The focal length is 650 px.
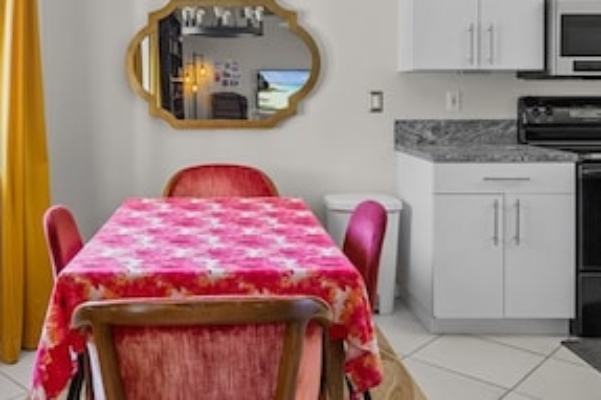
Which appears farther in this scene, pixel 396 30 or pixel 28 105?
pixel 396 30

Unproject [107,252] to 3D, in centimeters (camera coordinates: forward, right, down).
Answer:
(185, -57, 15)

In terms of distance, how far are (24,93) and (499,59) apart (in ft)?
8.36

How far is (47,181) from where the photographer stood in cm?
327

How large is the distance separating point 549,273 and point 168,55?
2.40 meters

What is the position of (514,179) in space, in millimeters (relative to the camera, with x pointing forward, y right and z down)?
(3514, 1074, -126)

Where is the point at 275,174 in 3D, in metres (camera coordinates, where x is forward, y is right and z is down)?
(3.97, -0.17, -0.16)

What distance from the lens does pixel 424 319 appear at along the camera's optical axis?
3720 mm

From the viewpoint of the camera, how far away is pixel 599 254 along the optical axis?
3.57 metres

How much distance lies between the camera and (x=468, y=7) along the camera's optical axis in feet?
11.9

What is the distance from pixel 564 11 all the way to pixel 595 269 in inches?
53.4

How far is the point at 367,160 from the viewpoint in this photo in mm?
4021

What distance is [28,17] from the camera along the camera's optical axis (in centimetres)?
305

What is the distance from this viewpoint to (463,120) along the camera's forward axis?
4040 mm

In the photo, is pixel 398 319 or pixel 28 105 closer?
pixel 28 105

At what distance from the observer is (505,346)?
3504mm

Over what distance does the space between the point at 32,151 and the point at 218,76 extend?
48.0 inches

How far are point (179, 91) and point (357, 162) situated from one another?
117 cm

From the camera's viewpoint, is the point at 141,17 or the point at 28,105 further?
the point at 141,17

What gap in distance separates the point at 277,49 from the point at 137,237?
6.86 feet

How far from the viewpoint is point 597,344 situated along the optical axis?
11.7 feet
